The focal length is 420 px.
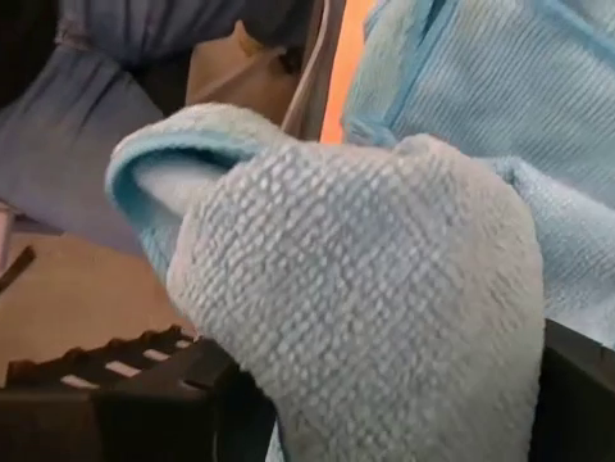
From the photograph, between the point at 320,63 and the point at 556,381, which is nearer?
the point at 556,381

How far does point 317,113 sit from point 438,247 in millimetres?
191

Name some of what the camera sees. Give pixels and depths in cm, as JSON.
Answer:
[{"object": "turquoise towel", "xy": [451, 384], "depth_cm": 6.9}]

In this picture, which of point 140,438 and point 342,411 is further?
point 342,411

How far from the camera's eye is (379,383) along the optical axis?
0.070 metres

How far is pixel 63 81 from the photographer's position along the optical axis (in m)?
0.610

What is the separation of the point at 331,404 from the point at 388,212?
0.115 feet

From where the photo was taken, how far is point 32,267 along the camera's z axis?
59.69 inches

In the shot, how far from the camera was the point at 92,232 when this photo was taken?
63.9 centimetres

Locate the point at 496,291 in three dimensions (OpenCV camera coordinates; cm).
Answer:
(3.4, 1.1, 7.1)

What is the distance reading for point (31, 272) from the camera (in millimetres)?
1516

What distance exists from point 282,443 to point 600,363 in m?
0.057

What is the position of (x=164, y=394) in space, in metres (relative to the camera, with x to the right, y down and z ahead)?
(-0.017, 0.020, 0.052)

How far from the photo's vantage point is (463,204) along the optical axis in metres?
0.072

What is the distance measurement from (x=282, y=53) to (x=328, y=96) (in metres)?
0.935

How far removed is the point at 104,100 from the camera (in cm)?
63.4

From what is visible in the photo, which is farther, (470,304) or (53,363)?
(53,363)

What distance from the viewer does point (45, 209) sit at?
63.3 cm
